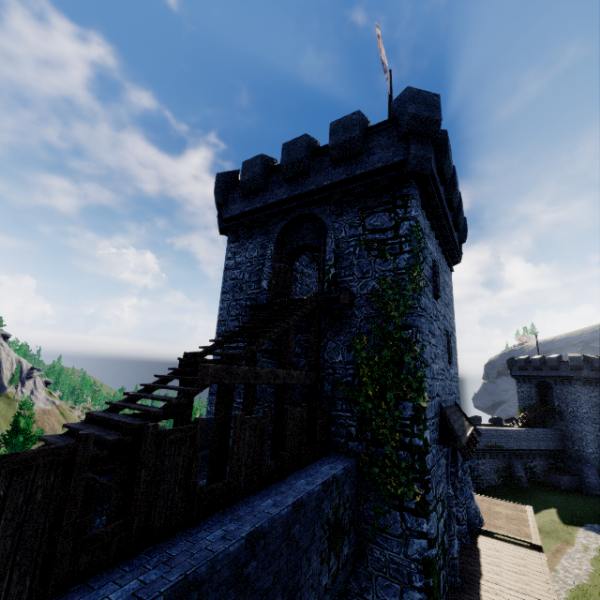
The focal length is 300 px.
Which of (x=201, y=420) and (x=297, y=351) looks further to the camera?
(x=297, y=351)

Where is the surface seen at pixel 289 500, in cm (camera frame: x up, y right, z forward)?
(-419, -23, 628)

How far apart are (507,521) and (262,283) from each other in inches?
663

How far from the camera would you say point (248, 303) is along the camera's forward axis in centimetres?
1424

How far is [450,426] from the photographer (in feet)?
34.8

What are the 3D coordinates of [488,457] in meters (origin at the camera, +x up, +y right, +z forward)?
(-20.98, 25.09, 39.84)

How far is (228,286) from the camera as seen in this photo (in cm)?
1531

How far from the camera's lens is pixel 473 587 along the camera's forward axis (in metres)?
10.1

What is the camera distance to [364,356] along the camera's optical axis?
1037 centimetres

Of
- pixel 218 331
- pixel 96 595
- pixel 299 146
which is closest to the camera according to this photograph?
pixel 96 595

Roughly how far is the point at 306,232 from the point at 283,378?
25.4ft

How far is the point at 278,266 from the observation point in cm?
1375

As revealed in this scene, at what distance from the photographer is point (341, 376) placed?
35.6ft

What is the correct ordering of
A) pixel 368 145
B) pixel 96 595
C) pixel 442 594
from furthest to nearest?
pixel 368 145
pixel 442 594
pixel 96 595

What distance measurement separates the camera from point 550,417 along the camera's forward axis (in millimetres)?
44344

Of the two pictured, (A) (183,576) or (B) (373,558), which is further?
(B) (373,558)

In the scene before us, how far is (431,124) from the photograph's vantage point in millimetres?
10906

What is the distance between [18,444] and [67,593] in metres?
15.4

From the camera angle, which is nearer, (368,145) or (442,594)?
(442,594)

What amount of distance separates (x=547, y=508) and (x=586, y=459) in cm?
1321

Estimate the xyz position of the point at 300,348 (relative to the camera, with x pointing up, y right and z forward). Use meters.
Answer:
(-1.95, 0.02, 12.09)

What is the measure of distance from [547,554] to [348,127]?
34.1 meters

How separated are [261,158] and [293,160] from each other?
2.19 metres
